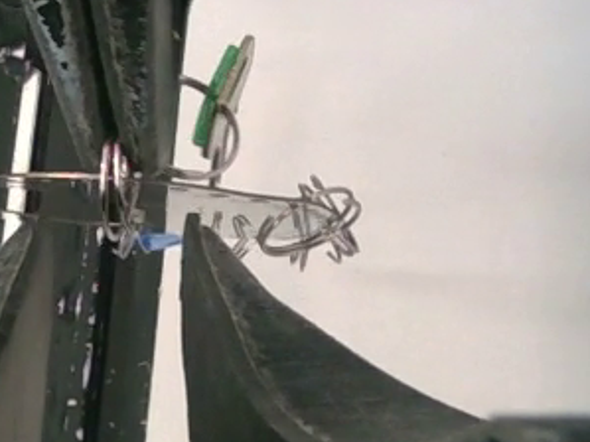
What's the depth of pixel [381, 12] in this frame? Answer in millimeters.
approx. 512 millimeters
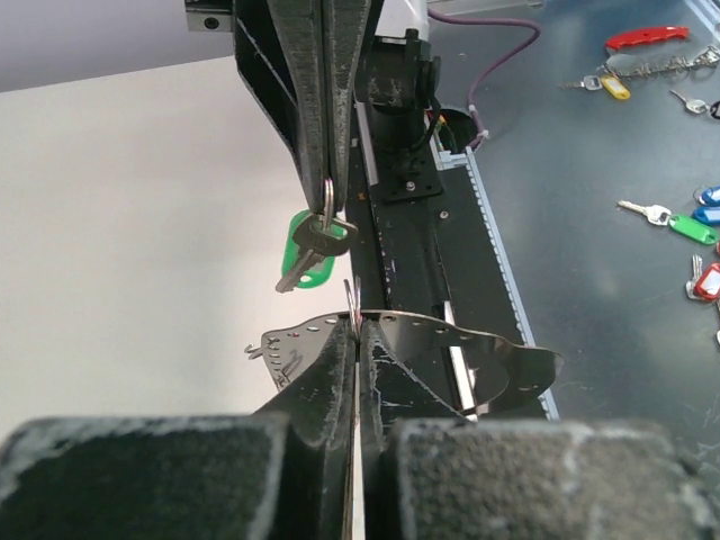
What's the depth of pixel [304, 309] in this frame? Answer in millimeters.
approx. 503 millimeters
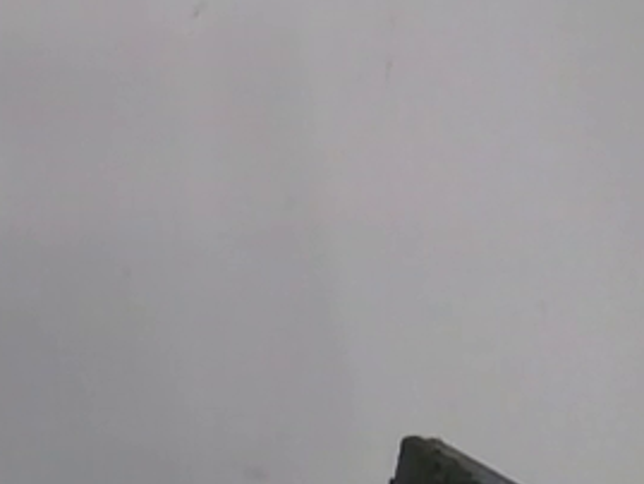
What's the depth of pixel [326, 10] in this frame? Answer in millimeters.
approx. 344 millimeters
